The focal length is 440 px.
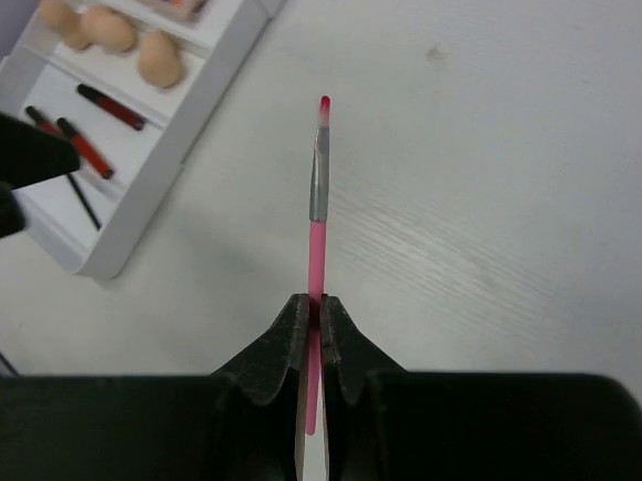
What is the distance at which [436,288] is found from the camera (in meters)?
0.30

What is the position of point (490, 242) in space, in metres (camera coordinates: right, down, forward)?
(0.115, 0.001, 0.296)

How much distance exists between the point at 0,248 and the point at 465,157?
0.49 m

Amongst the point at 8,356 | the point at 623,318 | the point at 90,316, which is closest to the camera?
the point at 623,318

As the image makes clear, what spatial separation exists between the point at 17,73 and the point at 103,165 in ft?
0.63

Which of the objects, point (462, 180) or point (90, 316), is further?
point (90, 316)

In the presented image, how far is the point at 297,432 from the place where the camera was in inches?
2.76

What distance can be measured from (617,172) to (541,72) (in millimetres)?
87

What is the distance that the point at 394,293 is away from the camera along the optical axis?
0.31 m

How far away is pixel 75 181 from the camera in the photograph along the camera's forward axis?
1.468ft

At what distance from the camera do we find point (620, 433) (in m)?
0.03

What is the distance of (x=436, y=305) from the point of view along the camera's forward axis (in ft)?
0.98

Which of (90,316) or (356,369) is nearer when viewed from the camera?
(356,369)

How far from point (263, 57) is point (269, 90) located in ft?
0.12

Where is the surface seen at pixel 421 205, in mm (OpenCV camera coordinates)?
(73, -25, 319)

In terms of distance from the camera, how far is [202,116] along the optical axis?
395 mm

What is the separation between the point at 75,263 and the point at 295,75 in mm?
267

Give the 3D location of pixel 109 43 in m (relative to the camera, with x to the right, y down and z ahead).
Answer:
(-0.218, -0.202, 0.443)

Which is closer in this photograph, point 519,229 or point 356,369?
point 356,369

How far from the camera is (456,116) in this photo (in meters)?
0.32

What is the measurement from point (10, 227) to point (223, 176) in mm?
283

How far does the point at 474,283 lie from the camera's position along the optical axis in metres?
0.29

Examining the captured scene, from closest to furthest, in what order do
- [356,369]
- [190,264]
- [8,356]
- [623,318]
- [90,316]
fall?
[356,369]
[623,318]
[190,264]
[90,316]
[8,356]
